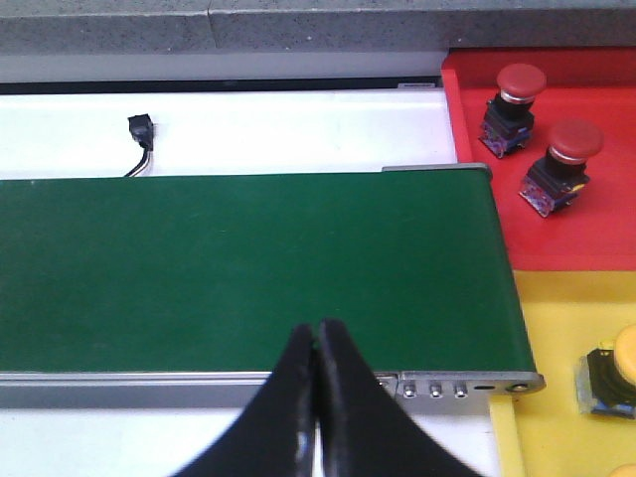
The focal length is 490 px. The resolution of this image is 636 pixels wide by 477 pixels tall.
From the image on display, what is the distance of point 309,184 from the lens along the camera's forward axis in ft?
1.17

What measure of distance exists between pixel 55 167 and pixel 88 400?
0.822 feet

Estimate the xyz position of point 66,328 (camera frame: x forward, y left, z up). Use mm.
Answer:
(302, 152, -62)

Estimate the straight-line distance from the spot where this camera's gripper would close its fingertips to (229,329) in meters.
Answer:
0.19

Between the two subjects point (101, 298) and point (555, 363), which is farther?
point (555, 363)

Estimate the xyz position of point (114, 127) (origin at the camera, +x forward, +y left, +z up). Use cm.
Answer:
(50.2, 20.3, 10.1)

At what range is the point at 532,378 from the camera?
0.885 ft

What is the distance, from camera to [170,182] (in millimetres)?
364

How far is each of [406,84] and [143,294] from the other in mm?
348

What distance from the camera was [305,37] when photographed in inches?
17.92

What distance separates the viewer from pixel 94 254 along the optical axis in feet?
1.09

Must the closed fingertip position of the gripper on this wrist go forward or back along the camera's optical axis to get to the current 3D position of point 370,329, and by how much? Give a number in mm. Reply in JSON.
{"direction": "forward", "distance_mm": 175}

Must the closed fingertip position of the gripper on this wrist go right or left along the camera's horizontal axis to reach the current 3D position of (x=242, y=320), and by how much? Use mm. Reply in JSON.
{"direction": "left", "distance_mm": 47}

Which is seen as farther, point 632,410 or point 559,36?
point 559,36

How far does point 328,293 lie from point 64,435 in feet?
0.67

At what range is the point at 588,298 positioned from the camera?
0.36m

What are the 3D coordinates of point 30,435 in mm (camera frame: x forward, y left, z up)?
(332, 191, -141)

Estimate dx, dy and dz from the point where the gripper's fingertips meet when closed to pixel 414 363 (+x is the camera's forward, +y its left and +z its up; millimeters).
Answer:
(162, -54, -45)

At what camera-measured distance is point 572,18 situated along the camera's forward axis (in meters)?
0.43

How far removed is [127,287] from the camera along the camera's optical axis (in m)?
0.32

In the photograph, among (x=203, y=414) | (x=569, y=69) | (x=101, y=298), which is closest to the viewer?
(x=101, y=298)

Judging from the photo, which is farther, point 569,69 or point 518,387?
point 569,69

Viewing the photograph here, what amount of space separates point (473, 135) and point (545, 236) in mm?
122

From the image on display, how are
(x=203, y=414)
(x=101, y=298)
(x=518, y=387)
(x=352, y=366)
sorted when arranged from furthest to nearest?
1. (x=203, y=414)
2. (x=101, y=298)
3. (x=518, y=387)
4. (x=352, y=366)

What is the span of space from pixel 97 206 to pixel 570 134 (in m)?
0.35

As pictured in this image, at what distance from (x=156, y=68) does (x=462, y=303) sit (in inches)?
15.59

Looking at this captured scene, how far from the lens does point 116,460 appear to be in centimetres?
32.1
